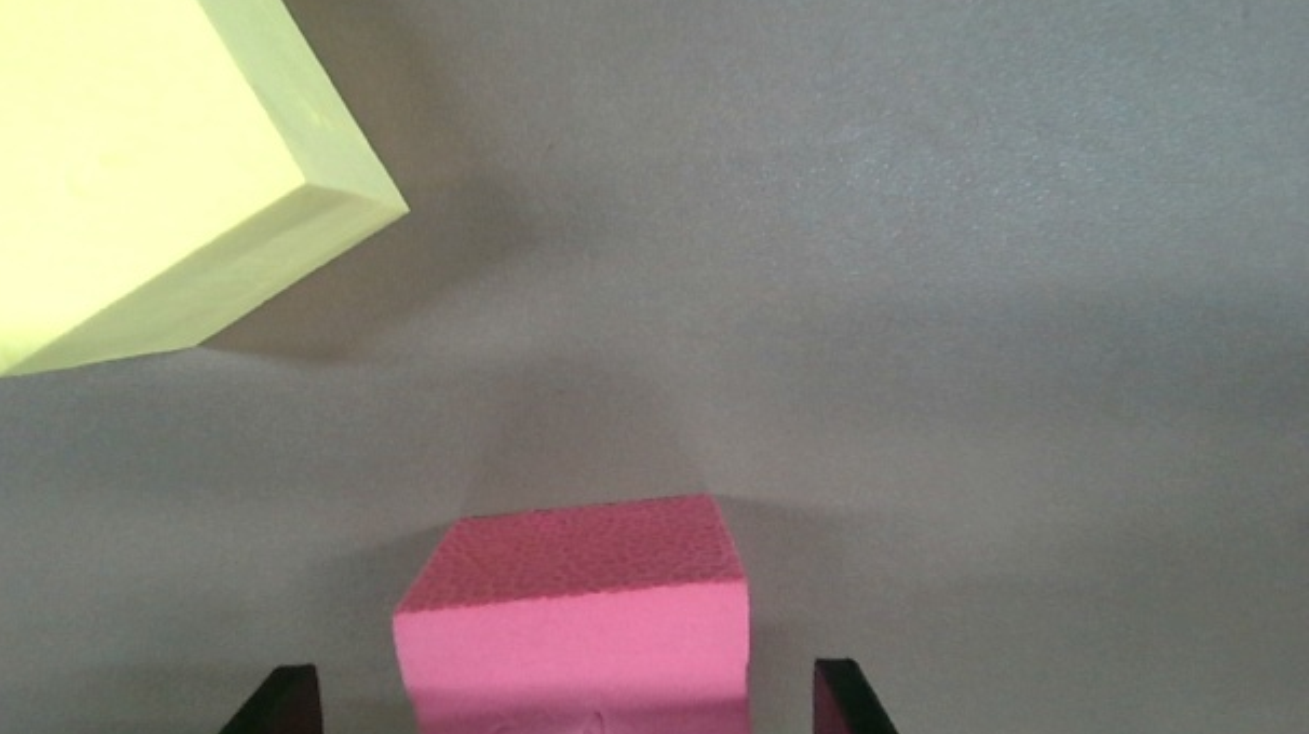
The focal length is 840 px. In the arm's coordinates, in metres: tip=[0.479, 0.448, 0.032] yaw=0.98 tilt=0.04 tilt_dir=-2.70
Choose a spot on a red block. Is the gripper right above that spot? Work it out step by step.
Red block: at (586, 696)
Spot straight below the gripper: (567, 676)
Error right in the image: about 0.006 m
Error up in the image: about 0.010 m (measured in the arm's xy plane; from this camera angle, the point appears below the landing spot)
Image right, in the arm's axes = (cos(yaw), sin(yaw)) = (cos(0.98), sin(0.98)) = (0.557, 0.830)
Image up, in the arm's axes = (-sin(yaw), cos(yaw)) = (-0.830, 0.557)
Move = error right * image right + error up * image up = 0.006 * (0.557, 0.830) + 0.010 * (-0.830, 0.557) = (-0.005, 0.011) m
New position = tip + move = (0.479, 0.448) + (-0.005, 0.011) = (0.474, 0.459) m
Length of the move = sqrt((-0.005)^2 + 0.011^2) = 0.012 m
Lined up (within 0.02 m)? 0.012 < 0.02, so yes
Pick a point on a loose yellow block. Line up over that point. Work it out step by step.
Loose yellow block: at (130, 119)
Spot straight below the gripper: (567, 676)
Error right in the image: about -0.061 m
Error up in the image: about 0.102 m
Image right, in the arm's axes = (cos(yaw), sin(yaw)) = (cos(0.98), sin(0.98)) = (0.557, 0.830)
Image up, in the arm's axes = (-sin(yaw), cos(yaw)) = (-0.830, 0.557)
Move = error right * image right + error up * image up = -0.061 * (0.557, 0.830) + 0.102 * (-0.830, 0.557) = (-0.119, 0.006) m
New position = tip + move = (0.479, 0.448) + (-0.119, 0.006) = (0.360, 0.454) m
Length of the move = sqrt((-0.119)^2 + 0.006^2) = 0.119 m
Lined up already (within 0.02 m)? 0.119 >= 0.02, so no
